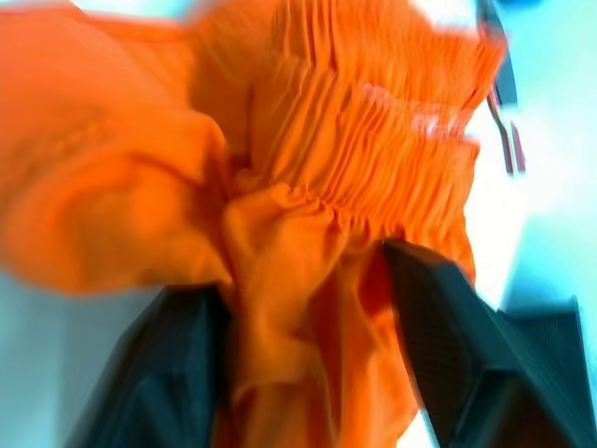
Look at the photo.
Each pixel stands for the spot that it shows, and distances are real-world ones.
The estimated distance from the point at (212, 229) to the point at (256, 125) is 2.9 cm.
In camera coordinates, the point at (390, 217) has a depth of 10.1 cm.
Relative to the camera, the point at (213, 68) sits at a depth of 9.8 cm.
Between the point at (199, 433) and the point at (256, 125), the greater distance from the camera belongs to the point at (256, 125).
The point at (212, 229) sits 7.4 cm from the camera.
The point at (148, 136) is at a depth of 7.2 cm.
